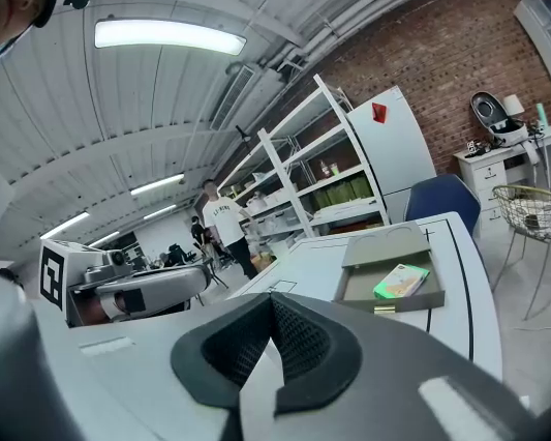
1. Which is the more faraway one, the bandage box at pixel (400, 281) or the cardboard box at pixel (406, 305)?
the bandage box
2. Which sits in front relative to the camera, the spot at pixel (330, 83) or the spot at pixel (310, 200)?
the spot at pixel (330, 83)
3. the spot at pixel (314, 128) further from lens than the spot at pixel (222, 165)
Answer yes or no.
no
4. how far the bandage box at pixel (400, 281) from the cardboard box at pixel (406, 305)
roughly 7 centimetres
5. I want to know how far the spot at pixel (185, 128) is from the camera.
roughly 213 centimetres
